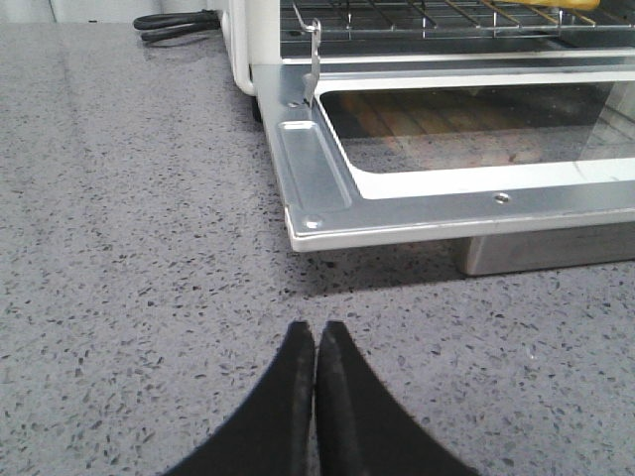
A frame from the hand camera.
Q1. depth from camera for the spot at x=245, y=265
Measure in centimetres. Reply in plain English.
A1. The camera is 20.8 centimetres from the spot at x=245, y=265.

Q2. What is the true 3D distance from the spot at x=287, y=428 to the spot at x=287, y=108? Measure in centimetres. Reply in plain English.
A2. Straight line: 19.8 centimetres.

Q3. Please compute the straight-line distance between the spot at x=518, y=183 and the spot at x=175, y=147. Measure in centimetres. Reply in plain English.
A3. That's roughly 19.4 centimetres.

